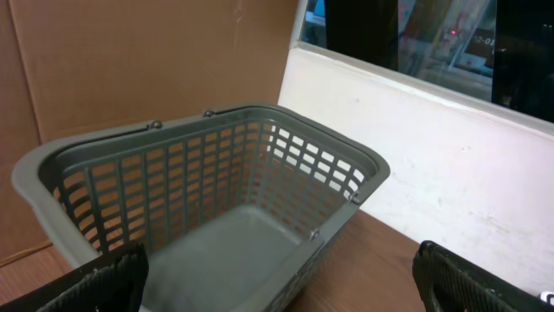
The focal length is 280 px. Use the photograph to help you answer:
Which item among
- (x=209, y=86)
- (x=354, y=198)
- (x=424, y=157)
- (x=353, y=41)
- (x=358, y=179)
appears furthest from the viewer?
(x=353, y=41)

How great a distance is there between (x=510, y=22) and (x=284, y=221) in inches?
23.77

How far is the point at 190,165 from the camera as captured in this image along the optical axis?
49.0 cm

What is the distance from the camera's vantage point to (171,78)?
541mm

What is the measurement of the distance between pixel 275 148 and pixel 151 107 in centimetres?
25.9

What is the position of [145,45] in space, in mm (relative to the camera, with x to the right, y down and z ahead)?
(-227, -188, 474)

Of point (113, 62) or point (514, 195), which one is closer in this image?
point (113, 62)

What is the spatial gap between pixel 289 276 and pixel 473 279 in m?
0.189

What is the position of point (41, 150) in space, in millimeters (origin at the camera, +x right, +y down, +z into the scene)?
(-252, -6, 294)

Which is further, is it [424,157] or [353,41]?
[353,41]

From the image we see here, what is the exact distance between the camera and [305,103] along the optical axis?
82.0cm

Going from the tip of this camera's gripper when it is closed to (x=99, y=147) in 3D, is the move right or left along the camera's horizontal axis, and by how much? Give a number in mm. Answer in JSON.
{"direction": "left", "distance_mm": 218}

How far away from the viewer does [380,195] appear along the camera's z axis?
0.768 meters

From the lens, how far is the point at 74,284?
6.5 cm

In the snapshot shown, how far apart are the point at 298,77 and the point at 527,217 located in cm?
63.1

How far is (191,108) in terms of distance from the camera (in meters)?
0.613

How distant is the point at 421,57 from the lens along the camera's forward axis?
0.647 metres

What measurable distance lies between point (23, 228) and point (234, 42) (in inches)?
20.48

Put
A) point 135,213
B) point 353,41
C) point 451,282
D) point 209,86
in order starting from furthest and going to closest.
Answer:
point 353,41, point 209,86, point 135,213, point 451,282

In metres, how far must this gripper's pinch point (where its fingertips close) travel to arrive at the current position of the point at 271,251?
0.508

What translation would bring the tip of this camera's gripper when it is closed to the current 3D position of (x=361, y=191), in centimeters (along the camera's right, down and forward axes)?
(10.9, 1.2, 27.4)

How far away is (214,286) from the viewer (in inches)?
19.17

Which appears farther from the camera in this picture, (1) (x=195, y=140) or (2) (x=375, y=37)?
(2) (x=375, y=37)

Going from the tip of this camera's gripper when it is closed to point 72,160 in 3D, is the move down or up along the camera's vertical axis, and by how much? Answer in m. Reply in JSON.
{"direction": "up", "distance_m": 0.029}

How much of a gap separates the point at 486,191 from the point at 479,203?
0.112ft

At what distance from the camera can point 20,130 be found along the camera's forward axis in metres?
0.393

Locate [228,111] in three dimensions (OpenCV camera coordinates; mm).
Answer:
(-90, -81, 503)
